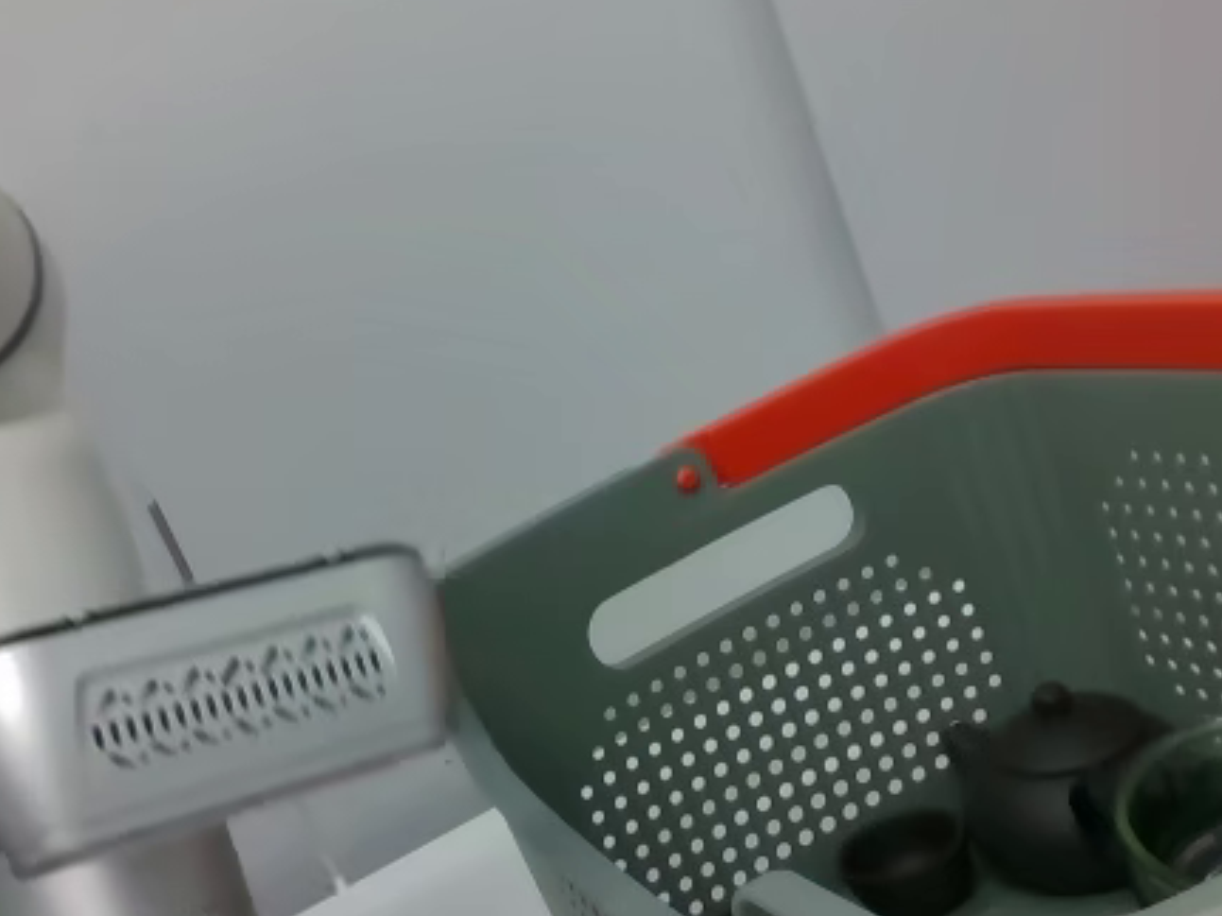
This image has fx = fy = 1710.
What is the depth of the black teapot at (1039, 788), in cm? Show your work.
Physical size: about 6.8 cm
Endpoints: (1015, 879), (1067, 690)
Size in the image = sqrt((1067 - 1015)^2 + (879 - 690)^2) = 196 px
Depth = focal length * physical size / size in the image = 1710 * 6.8 / 196 = 59.3 cm
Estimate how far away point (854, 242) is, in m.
0.842
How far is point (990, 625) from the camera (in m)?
0.633
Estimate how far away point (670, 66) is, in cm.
81.7
